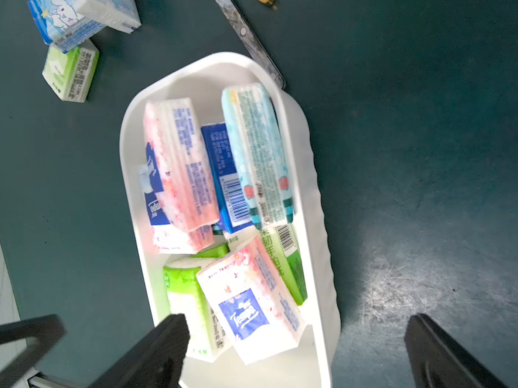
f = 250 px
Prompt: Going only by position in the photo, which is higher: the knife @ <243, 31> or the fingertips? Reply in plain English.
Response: In the photo, the knife @ <243, 31> appears higher than the fingertips.

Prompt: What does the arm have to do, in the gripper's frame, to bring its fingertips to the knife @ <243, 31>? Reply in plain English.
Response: The knife @ <243, 31> is 4.6 cm to the left, 10.7 cm up and 18.8 cm forward.

